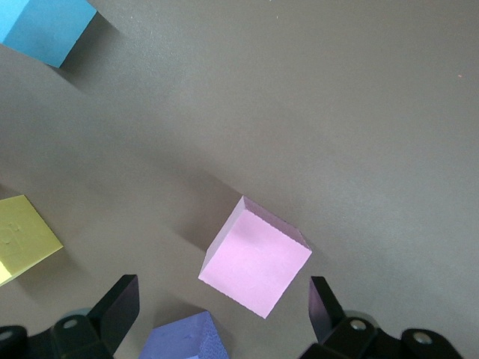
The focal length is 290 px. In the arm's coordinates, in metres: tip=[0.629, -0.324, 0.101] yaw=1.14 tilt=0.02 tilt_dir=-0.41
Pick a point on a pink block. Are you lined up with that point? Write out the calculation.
Pink block: pixel (258, 252)
Going straight down, the gripper lands at: (227, 261)
Offset right in the picture ≈ 0.023 m
Offset up in the picture ≈ 0.006 m
Picture right, in the arm's axes = (cos(yaw), sin(yaw)) = (cos(1.14), sin(1.14)) = (0.418, 0.909)
Picture up, in the arm's axes = (-sin(yaw), cos(yaw)) = (-0.909, 0.418)
Move = offset right × picture right + offset up × picture up = 0.023 × (0.418, 0.909) + 0.006 × (-0.909, 0.418) = (0.004, 0.023) m
Target = tip + move = (0.629, -0.324) + (0.004, 0.023) = (0.633, -0.301) m
Length of the move = √(0.004² + 0.023²) = 0.023 m
Lined up (within 0.02 m)? 0.023 ≥ 0.02, so no
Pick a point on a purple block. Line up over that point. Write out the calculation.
Purple block: pixel (188, 338)
Going straight down, the gripper lands at: (227, 261)
Offset right in the picture ≈ -0.036 m
Offset up in the picture ≈ -0.079 m
Picture right, in the arm's axes = (cos(yaw), sin(yaw)) = (cos(1.14), sin(1.14)) = (0.418, 0.909)
Picture up, in the arm's axes = (-sin(yaw), cos(yaw)) = (-0.909, 0.418)
Move = offset right × picture right + offset up × picture up = -0.036 × (0.418, 0.909) + (-0.079) × (-0.909, 0.418) = (0.057, -0.066) m
Target = tip + move = (0.629, -0.324) + (0.057, -0.066) = (0.686, -0.390) m
Length of the move = √(0.057² + (-0.066)²) = 0.087 m
Lined up to begin with (within 0.02 m)? 0.087 ≥ 0.02, so no
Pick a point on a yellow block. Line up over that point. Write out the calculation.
Yellow block: pixel (27, 239)
Going straight down, the gripper lands at: (227, 261)
Offset right in the picture ≈ -0.171 m
Offset up in the picture ≈ 0.010 m
Picture right, in the arm's axes = (cos(yaw), sin(yaw)) = (cos(1.14), sin(1.14)) = (0.418, 0.909)
Picture up, in the arm's axes = (-sin(yaw), cos(yaw)) = (-0.909, 0.418)
Move = offset right × picture right + offset up × picture up = -0.171 × (0.418, 0.909) + 0.010 × (-0.909, 0.418) = (-0.081, -0.151) m
Target = tip + move = (0.629, -0.324) + (-0.081, -0.151) = (0.548, -0.475) m
Length of the move = √((-0.081)² + (-0.151)²) = 0.171 m
Lined up to begin with (within 0.02 m)? 0.171 ≥ 0.02, so no
